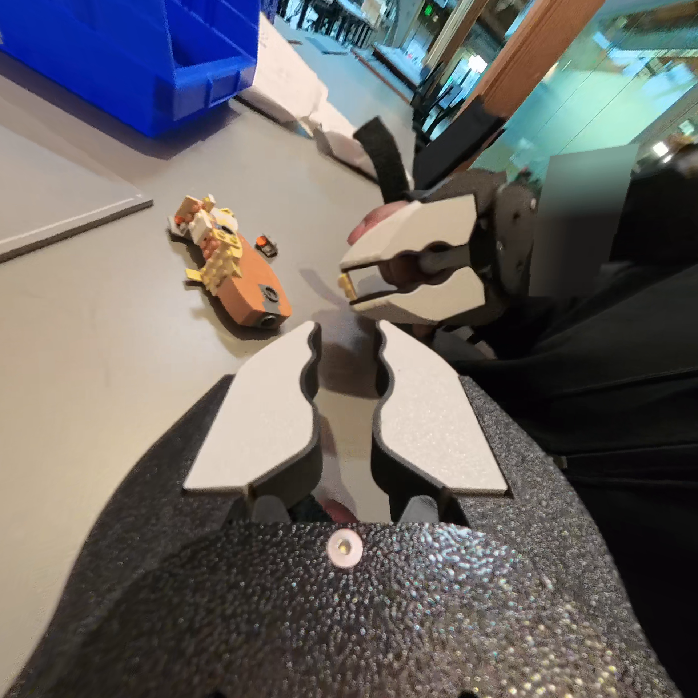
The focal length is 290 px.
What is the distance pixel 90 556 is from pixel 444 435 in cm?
7.4

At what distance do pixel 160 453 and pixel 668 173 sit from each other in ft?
0.722

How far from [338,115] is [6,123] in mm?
414

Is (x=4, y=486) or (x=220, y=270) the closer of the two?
(x=4, y=486)

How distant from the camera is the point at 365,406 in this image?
0.680ft

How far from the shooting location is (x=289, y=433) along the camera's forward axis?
7.4 centimetres

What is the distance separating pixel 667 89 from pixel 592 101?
1.985ft

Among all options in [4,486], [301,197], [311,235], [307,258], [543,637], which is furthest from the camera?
[301,197]

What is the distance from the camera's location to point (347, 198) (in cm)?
39.6

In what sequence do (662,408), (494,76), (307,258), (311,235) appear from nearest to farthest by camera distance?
(662,408) < (307,258) < (311,235) < (494,76)

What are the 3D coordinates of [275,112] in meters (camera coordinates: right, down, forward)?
(-0.101, -0.324, 0.401)

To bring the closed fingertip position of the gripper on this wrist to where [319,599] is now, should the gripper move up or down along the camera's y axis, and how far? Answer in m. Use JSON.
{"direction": "down", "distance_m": 0.048}

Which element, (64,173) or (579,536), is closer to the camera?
(579,536)

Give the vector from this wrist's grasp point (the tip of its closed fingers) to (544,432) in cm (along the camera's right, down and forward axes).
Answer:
(14.0, 7.0, 6.6)

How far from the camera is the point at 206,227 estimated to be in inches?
7.28

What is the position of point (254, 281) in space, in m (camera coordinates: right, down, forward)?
(-0.061, -0.043, 0.189)

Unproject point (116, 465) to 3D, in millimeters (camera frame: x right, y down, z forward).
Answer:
(-95, 47, 119)

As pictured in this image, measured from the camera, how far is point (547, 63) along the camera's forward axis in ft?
3.814

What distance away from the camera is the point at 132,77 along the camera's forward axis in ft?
0.703

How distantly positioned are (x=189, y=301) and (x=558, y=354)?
263 millimetres

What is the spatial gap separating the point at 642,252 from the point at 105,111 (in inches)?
14.96

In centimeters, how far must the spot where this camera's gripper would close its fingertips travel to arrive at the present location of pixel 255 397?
6.8

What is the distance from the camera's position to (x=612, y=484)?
0.562 feet

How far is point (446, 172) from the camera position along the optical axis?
82.6 centimetres

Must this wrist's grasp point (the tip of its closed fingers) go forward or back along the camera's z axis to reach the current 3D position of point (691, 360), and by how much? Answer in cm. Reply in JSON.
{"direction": "forward", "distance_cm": 2.2}

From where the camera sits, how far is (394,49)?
4190 millimetres

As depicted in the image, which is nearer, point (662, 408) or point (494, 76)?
point (662, 408)
